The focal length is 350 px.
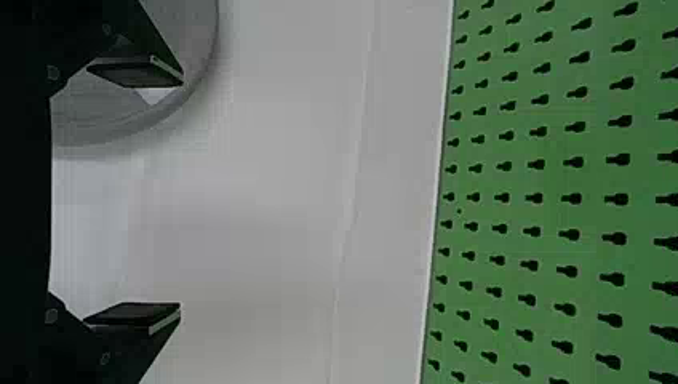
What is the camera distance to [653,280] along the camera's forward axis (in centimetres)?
39.2

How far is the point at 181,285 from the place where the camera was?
0.384 m

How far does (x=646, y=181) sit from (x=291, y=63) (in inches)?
18.42

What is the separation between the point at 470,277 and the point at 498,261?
0.172 feet

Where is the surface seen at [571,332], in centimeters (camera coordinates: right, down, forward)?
(30.4, 18.0, 44.9)

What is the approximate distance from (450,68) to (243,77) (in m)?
0.421

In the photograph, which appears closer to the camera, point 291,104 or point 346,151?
point 291,104

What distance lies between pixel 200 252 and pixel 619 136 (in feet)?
1.768

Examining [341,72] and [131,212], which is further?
[341,72]

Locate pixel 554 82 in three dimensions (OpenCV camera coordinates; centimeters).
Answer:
(32.0, -16.9, 51.3)

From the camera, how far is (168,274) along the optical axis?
37.7cm

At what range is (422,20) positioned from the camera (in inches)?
24.69

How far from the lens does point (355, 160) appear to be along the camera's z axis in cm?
53.2

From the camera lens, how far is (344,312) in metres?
0.518

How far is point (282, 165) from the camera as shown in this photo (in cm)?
45.9

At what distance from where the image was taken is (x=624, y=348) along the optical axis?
1.328ft

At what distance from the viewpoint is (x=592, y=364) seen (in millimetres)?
427

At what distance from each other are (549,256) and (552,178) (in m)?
0.112

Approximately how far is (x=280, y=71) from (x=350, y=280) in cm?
31.7

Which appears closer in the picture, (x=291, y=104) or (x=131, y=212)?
(x=131, y=212)

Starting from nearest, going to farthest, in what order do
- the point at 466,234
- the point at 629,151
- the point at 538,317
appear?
the point at 629,151, the point at 538,317, the point at 466,234

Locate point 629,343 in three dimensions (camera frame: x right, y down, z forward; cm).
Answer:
(34.0, 17.4, 40.2)

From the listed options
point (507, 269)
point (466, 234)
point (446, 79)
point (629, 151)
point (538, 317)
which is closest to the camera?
point (629, 151)
